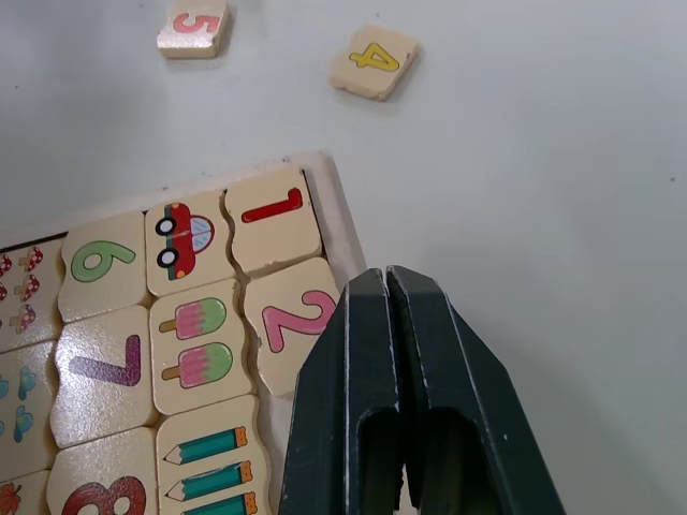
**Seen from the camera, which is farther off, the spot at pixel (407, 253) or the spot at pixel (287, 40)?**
The spot at pixel (287, 40)

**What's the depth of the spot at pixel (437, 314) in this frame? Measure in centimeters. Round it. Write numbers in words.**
Eight centimetres

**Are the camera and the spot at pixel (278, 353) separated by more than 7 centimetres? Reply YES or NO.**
YES

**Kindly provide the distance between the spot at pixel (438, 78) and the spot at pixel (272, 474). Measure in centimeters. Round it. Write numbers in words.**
Fifteen centimetres

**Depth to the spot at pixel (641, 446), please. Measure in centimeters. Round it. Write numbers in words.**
Ten centimetres

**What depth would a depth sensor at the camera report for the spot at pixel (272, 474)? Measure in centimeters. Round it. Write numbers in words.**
Eleven centimetres

